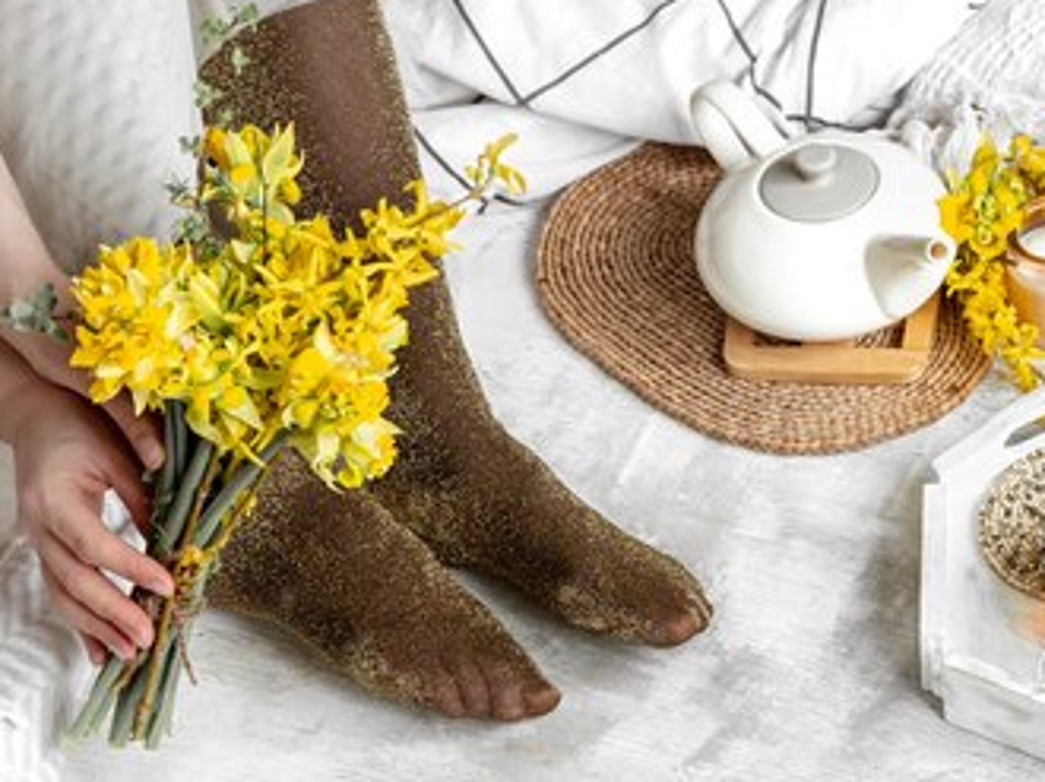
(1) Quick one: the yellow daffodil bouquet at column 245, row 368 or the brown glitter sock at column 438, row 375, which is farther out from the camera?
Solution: The brown glitter sock
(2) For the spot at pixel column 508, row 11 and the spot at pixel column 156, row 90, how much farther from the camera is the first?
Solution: 0.32 meters
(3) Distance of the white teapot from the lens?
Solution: 1.94 meters
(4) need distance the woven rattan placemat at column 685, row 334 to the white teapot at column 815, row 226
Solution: 0.16 meters
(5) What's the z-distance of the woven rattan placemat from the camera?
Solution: 2.06 meters
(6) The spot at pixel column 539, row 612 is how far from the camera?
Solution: 1.92 meters
